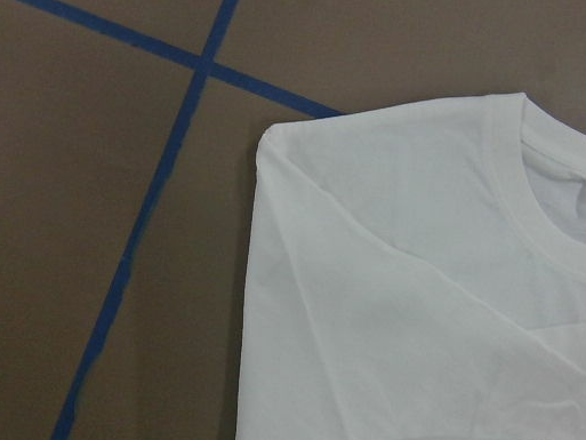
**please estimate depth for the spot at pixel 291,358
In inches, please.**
13.2 in.

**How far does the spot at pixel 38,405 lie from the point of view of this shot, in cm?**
31.8 cm.

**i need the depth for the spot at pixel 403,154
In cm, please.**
35.9 cm.

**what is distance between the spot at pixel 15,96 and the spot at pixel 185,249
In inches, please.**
5.7 in.

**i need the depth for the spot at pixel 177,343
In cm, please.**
33.2 cm.

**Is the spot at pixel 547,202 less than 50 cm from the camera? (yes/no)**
Yes.

